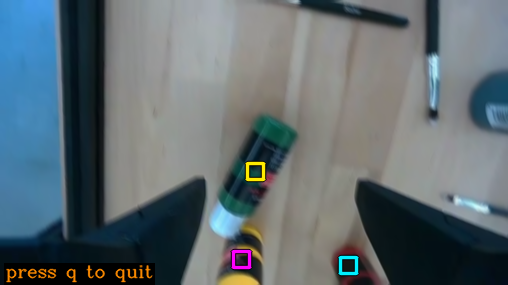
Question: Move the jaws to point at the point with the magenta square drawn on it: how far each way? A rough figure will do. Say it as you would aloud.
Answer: Two centimetres left, then nine centimetres down.

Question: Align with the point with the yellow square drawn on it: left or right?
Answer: Left.

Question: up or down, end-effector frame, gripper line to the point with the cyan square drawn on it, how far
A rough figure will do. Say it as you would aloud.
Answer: Twelve centimetres down.

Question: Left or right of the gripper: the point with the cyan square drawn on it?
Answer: Right.

